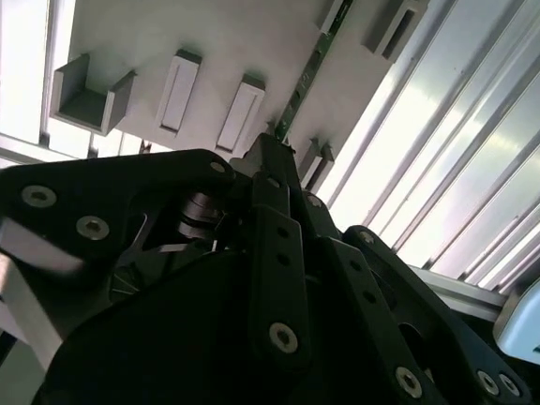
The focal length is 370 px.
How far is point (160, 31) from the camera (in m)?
0.243
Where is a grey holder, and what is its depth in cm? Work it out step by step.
Location: (94, 112)
Opposite edges: (52, 79), (126, 106)
Size in the image = sqrt((126 - 52)^2 + (106 - 79)^2) = 79 px
Physical size: about 4.9 cm
Depth = focal length * physical size / size in the image = 370 * 4.9 / 79 = 22.9 cm
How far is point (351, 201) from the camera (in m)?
0.317
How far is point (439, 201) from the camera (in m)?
0.312
